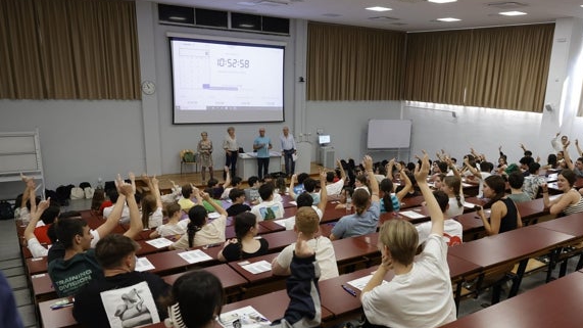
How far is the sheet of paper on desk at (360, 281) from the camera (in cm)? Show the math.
Opposite edges: (347, 283), (374, 273)
True size ≈ 19.3 cm
Apparent size = sqrt((374 - 347)^2 + (283 - 273)^2) = 29 px
Focal length ≈ 450 px
Distance from the camera = focal length * true size / apparent size = 450 * 19.3 / 29 = 299.5 cm
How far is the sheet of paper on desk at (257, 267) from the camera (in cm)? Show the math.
Opposite edges: (241, 268), (271, 264)
True size ≈ 22.5 cm
Apparent size = sqrt((271 - 241)^2 + (268 - 264)^2) = 30 px
Distance from the camera = focal length * true size / apparent size = 450 * 22.5 / 30 = 337.5 cm
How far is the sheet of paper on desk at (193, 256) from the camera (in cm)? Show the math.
Opposite edges: (177, 253), (212, 259)
True size ≈ 30.0 cm
Apparent size = sqrt((212 - 177)^2 + (259 - 253)^2) = 36 px
Distance from the camera = focal length * true size / apparent size = 450 * 30.0 / 36 = 375.0 cm
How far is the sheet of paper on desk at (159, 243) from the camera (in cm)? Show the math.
Opposite edges: (145, 242), (173, 242)
True size ≈ 27.2 cm
Apparent size = 173 - 145 = 28 px
Distance from the camera = focal length * true size / apparent size = 450 * 27.2 / 28 = 437.1 cm
